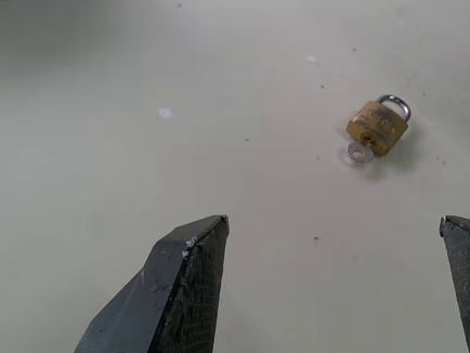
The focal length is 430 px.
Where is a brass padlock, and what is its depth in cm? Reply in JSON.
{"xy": [376, 129], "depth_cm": 20.5}
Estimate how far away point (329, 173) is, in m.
0.19
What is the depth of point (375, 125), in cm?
20.6
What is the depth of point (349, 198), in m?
0.18
